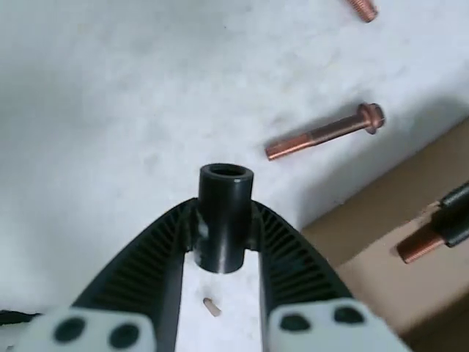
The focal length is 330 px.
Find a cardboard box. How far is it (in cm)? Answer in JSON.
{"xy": [421, 297], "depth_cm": 23.4}
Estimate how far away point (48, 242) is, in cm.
20.6
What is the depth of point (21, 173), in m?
0.20
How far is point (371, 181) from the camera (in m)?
0.21
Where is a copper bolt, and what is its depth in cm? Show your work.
Location: (368, 117)
Edges: (276, 142), (383, 114)
Size in the image = √((383 − 276)² + (142 − 114)²) = 111 px
Real size ≈ 6.4 cm
Distance from the camera = focal length × real size / size in the image = 330 × 6.4 / 111 = 19.0 cm
